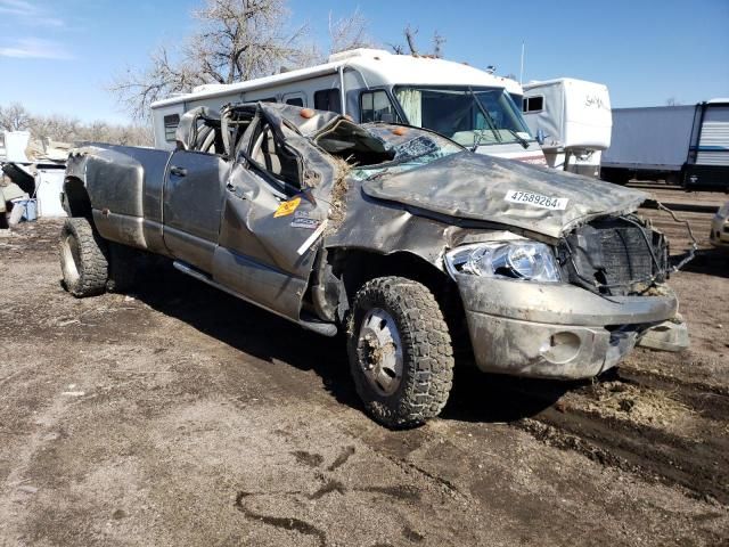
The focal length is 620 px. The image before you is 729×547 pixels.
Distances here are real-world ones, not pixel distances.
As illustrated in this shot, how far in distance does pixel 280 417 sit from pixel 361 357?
2.06 feet

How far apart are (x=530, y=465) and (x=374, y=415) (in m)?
0.93

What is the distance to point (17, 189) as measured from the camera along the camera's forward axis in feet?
44.1

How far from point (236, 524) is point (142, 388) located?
186 centimetres

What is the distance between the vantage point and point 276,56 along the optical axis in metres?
25.8

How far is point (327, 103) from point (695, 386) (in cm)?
726

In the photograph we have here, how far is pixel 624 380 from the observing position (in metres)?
4.27

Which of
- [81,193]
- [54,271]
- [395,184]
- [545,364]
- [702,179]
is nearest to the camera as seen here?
[545,364]

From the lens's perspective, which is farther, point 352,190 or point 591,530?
point 352,190

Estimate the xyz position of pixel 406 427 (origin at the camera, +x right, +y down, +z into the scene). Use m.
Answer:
(0.24, 0.88, 3.54)

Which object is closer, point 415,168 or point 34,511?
point 34,511

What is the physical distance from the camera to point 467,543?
2576 mm

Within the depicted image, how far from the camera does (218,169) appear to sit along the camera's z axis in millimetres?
4820

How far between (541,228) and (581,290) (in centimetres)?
37

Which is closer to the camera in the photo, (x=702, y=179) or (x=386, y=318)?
(x=386, y=318)

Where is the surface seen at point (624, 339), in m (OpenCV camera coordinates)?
(1.39, 0.35, 3.30)

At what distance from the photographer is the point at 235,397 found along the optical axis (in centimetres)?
408

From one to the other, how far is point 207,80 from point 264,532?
26.2 metres

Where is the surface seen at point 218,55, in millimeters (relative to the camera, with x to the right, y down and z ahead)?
(-6184, -9216, 26062)

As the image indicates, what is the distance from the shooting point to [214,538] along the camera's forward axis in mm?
2592

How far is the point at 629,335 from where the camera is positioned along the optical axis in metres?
3.33

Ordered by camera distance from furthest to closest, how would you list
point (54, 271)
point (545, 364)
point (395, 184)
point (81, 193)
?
1. point (54, 271)
2. point (81, 193)
3. point (395, 184)
4. point (545, 364)

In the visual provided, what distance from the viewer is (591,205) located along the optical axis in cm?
338
